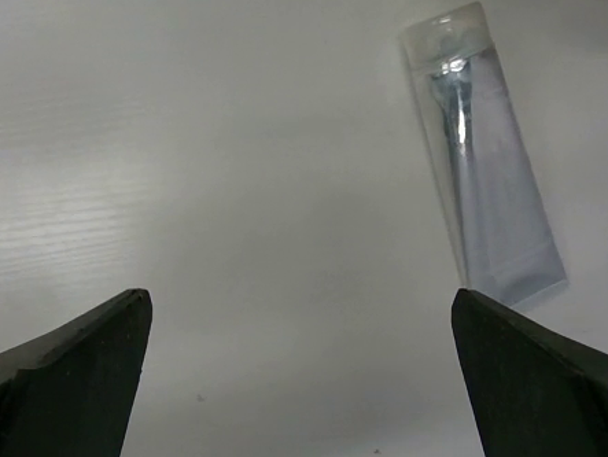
In camera coordinates, pixel x=0, y=44 has a depth of twenty-nine centimetres.
In camera coordinates, pixel x=464, y=137 has a depth of thirty-one centimetres.
In camera coordinates, pixel x=168, y=18 has a depth of thirty centimetres.
In camera coordinates, pixel x=324, y=382 has a depth of thirty-four centimetres.
